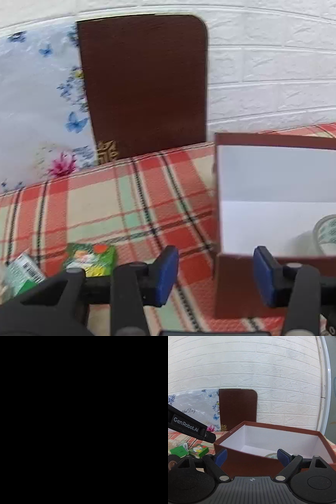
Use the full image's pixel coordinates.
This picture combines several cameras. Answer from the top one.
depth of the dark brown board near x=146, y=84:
44.8 centimetres
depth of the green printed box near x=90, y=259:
28.8 centimetres
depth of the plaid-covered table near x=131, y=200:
39.5 centimetres
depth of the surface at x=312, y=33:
50.6 centimetres
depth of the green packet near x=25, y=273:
26.7 centimetres
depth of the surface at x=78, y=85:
41.3 centimetres
